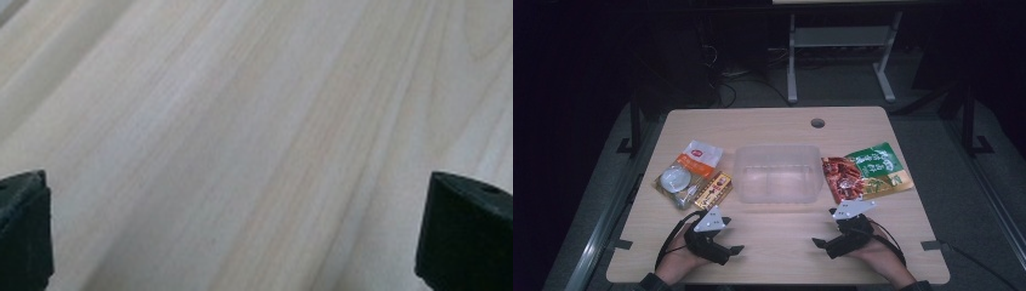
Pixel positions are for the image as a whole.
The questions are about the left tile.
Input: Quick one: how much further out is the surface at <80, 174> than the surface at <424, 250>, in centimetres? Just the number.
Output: 2.7
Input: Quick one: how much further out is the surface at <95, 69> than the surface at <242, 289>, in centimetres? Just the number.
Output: 2.7
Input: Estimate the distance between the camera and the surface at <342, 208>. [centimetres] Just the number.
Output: 12.9
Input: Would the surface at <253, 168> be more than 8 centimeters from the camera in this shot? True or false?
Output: True.
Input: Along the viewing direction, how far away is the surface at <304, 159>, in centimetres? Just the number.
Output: 13.5
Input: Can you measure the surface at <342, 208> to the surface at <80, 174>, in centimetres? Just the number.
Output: 7.0
